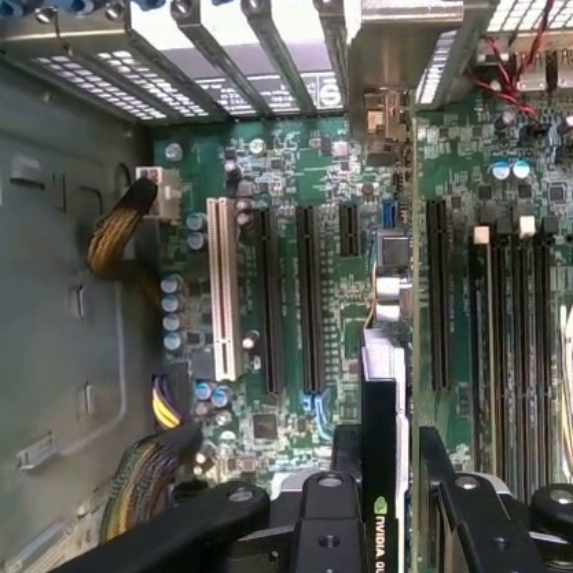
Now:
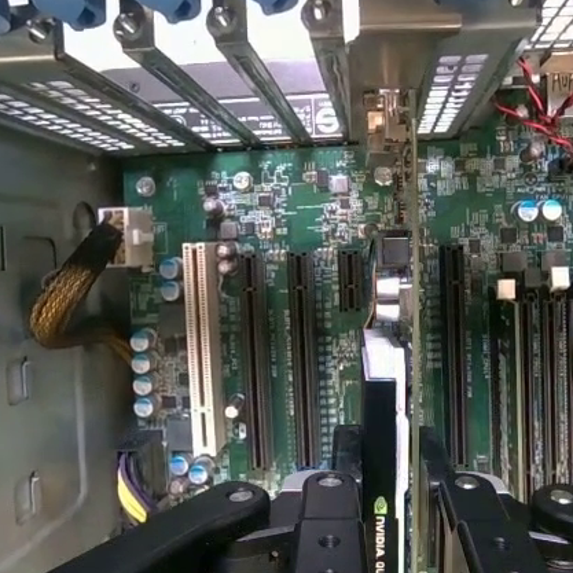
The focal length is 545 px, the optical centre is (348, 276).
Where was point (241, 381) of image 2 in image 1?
[256, 319]
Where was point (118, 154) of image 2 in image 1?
[151, 123]
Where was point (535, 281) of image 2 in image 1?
[506, 228]
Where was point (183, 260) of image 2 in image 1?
[207, 213]
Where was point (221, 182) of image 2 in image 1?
[239, 147]
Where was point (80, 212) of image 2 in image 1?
[119, 171]
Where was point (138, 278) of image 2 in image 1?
[167, 230]
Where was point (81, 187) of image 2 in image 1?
[121, 150]
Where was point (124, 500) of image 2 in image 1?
[159, 414]
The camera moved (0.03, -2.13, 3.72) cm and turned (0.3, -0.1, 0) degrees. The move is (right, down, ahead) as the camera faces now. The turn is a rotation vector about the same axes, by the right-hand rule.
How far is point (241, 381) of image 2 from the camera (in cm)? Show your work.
In image 1: (256, 319)
Lens distortion: small
Without the rotation = (256, 319) rotated by (-0.3, 0.1, 0) degrees = (257, 322)
Shift in y = 322 − 381 = -59 px
Pixels from centre = 322 − 276 = 46 px
Depth = (focal length × move down − pixels from centre × move ahead) / shift = (545 × (-2.13) − 46 × 3.72) / (-59) = (-1160.85 − 171.12) / (-59) = -1331.97 / (-59) = 22.6 cm
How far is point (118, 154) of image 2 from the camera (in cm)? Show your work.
In image 1: (151, 123)
Lens distortion: small
Without the rotation = (151, 123) rotated by (-0.3, 0.1, 0) degrees = (152, 126)
Shift in x = 152 − 118 = 34 px
Pixels from centre = 152 − 348 = -196 px
Depth = (focal length × move right − pixels from centre × move ahead) / shift = (545 × 0.03 − (-196) × 3.72) / 34 = (16.35 − (-729.12)) / 34 = 745.47 / 34 = 21.9 cm
